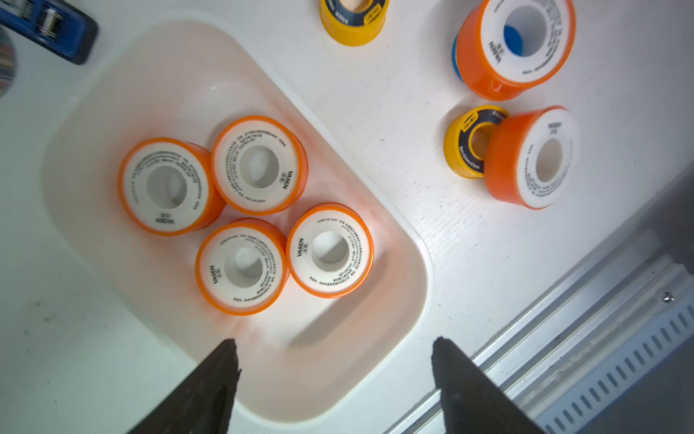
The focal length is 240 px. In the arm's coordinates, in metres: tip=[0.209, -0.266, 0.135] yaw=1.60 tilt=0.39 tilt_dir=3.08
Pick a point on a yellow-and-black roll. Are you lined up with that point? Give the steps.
Yellow-and-black roll: at (465, 145)
Going straight down, the gripper lands at: (338, 270)
Gap right in the image: about 0.105 m
Gap up in the image: about 0.094 m
Image right, in the arm's axes = (cos(yaw), sin(yaw)) = (cos(1.60), sin(1.60)) = (-0.029, 1.000)
Image up, in the arm's axes = (-sin(yaw), cos(yaw)) = (-1.000, -0.029)
Move = gap right * image right + gap up * image up = 0.105 * (-0.029, 1.000) + 0.094 * (-1.000, -0.029) = (-0.097, 0.102) m
Target = tip + move = (0.209, -0.266) + (-0.097, 0.102) = (0.112, -0.164) m
Length of the move = sqrt((-0.097)^2 + 0.102^2) = 0.141 m
Lined up (within 0.02 m)? 0.141 >= 0.02, so no
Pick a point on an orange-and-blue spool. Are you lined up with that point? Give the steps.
Orange-and-blue spool: at (516, 45)
Going straight down, the gripper lands at: (338, 270)
Gap right in the image: about 0.127 m
Gap up in the image: about 0.154 m
Image right, in the arm's axes = (cos(yaw), sin(yaw)) = (cos(1.60), sin(1.60)) = (-0.029, 1.000)
Image up, in the arm's axes = (-sin(yaw), cos(yaw)) = (-1.000, -0.029)
Move = gap right * image right + gap up * image up = 0.127 * (-0.029, 1.000) + 0.154 * (-1.000, -0.029) = (-0.158, 0.123) m
Target = tip + move = (0.209, -0.266) + (-0.158, 0.123) = (0.051, -0.143) m
Length of the move = sqrt((-0.158)^2 + 0.123^2) = 0.200 m
Lined up (within 0.02 m)? 0.200 >= 0.02, so no
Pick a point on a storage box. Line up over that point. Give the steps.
Storage box: at (157, 68)
Going straight down, the gripper lands at: (338, 270)
Gap right in the image: about -0.122 m
Gap up in the image: about 0.137 m
Image right, in the arm's axes = (cos(yaw), sin(yaw)) = (cos(1.60), sin(1.60)) = (-0.029, 1.000)
Image up, in the arm's axes = (-sin(yaw), cos(yaw)) = (-1.000, -0.029)
Move = gap right * image right + gap up * image up = -0.122 * (-0.029, 1.000) + 0.137 * (-1.000, -0.029) = (-0.133, -0.126) m
Target = tip + move = (0.209, -0.266) + (-0.133, -0.126) = (0.076, -0.392) m
Length of the move = sqrt((-0.133)^2 + (-0.126)^2) = 0.183 m
Lined up already (within 0.02 m)? 0.183 >= 0.02, so no
